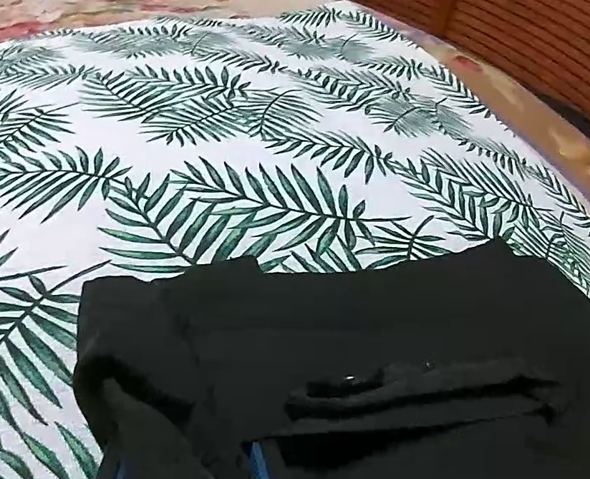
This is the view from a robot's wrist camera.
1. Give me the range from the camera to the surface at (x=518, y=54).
Around 75.4 centimetres.
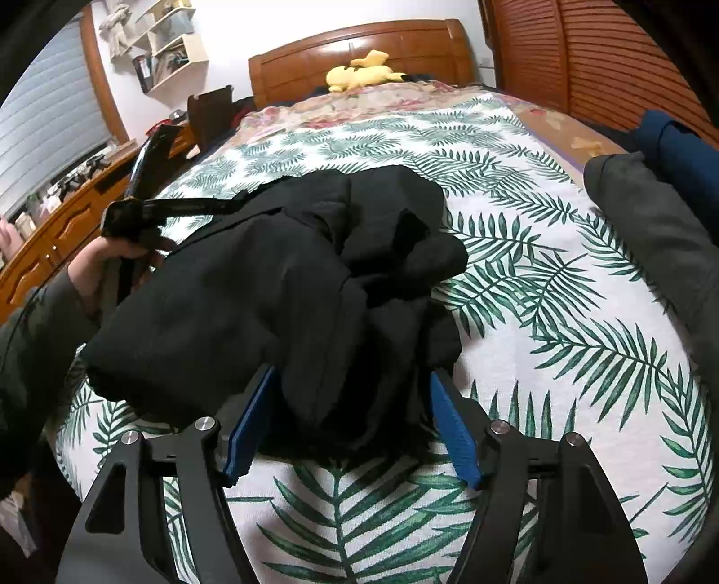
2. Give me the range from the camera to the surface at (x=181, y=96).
Around 149.9 centimetres.
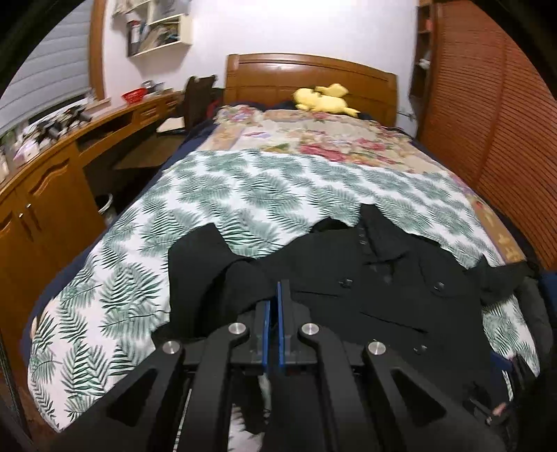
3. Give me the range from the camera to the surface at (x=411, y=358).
Around 23.6 centimetres.
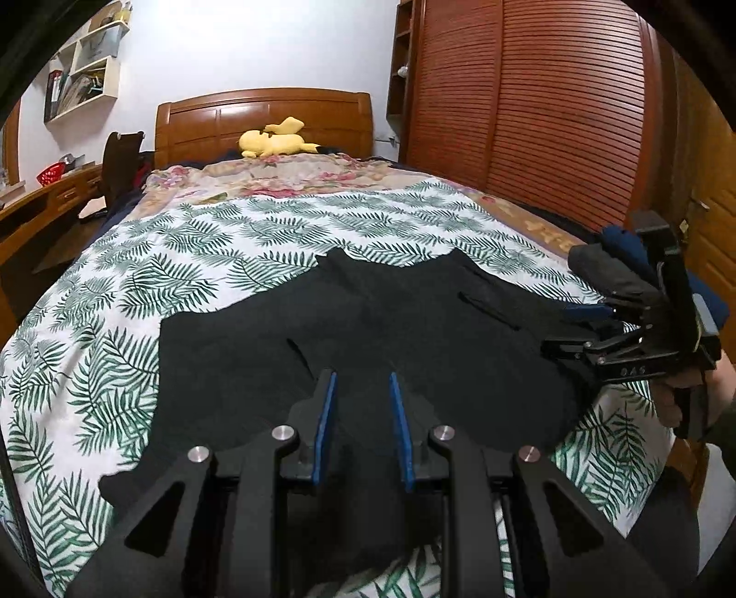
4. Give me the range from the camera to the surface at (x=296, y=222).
Around 62.2 centimetres.
